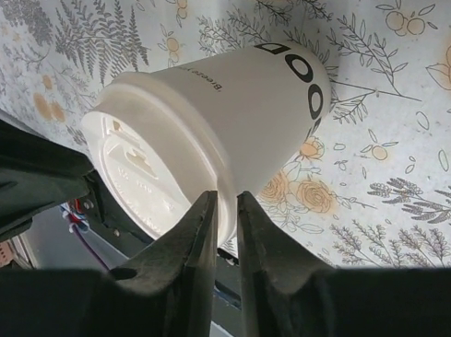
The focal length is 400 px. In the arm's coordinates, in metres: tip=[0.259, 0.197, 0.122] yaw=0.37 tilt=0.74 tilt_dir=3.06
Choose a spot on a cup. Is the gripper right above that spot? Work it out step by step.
Cup: pixel (196, 126)
Where the gripper would land: (361, 88)
Error right in the image: about -0.018 m
Error up in the image: about 0.021 m, ignoring height (the point only appears below the landing spot because of the viewpoint)
Image right, in the arm's axes = (cos(yaw), sin(yaw)) = (cos(0.37), sin(0.37)) = (0.932, 0.362)
Image up, in the arm's axes = (-sin(yaw), cos(yaw)) = (-0.362, 0.932)
Move = error right * image right + error up * image up = -0.018 * (0.932, 0.362) + 0.021 * (-0.362, 0.932) = (-0.024, 0.013) m
New position = tip + move = (0.259, 0.197) + (-0.024, 0.013) = (0.235, 0.210) m
Length of the move = sqrt((-0.024)^2 + 0.013^2) = 0.027 m
Lined up (within 0.02 m)? 0.027 >= 0.02, so no
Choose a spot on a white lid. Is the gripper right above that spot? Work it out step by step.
White lid: pixel (152, 160)
Where the gripper would land: (361, 88)
Error right in the image: about -0.030 m
Error up in the image: about 0.006 m, ignoring height (the point only appears below the landing spot because of the viewpoint)
Image right, in the arm's axes = (cos(yaw), sin(yaw)) = (cos(0.37), sin(0.37)) = (0.932, 0.362)
Image up, in the arm's axes = (-sin(yaw), cos(yaw)) = (-0.362, 0.932)
Move = error right * image right + error up * image up = -0.030 * (0.932, 0.362) + 0.006 * (-0.362, 0.932) = (-0.030, -0.005) m
New position = tip + move = (0.259, 0.197) + (-0.030, -0.005) = (0.229, 0.192) m
Length of the move = sqrt((-0.030)^2 + (-0.005)^2) = 0.030 m
Lined up (within 0.02 m)? 0.030 >= 0.02, so no
